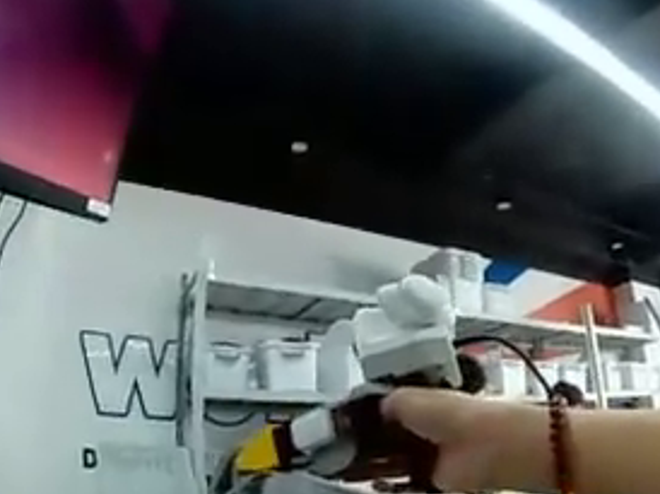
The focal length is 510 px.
Next, the distance between point [600, 210] and point [389, 6]. Answer in meters. Just the number.
2.68
Looking at this photo, what's the depth of point [434, 83]? Answer in meters. Just the number.
2.79
Depth of point [109, 391] from the viewer? Answer in meters. Just the number.
2.60
